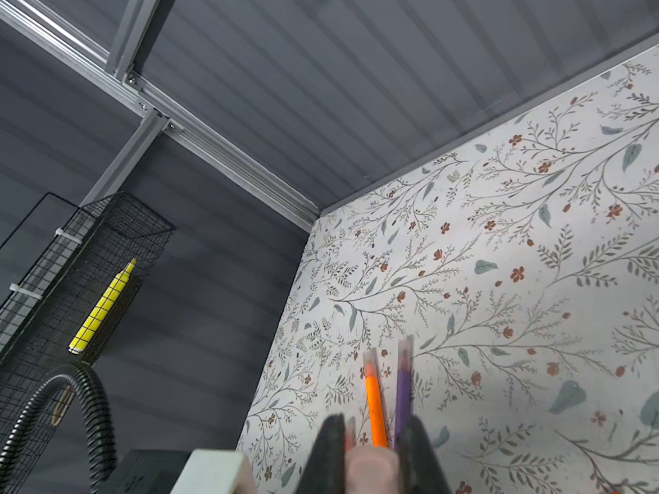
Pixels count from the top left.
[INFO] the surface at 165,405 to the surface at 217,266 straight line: 238 mm
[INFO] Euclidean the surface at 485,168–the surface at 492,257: 141 mm
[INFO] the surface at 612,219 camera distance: 327 mm
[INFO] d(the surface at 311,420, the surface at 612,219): 445 mm
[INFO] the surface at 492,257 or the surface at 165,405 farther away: The surface at 165,405
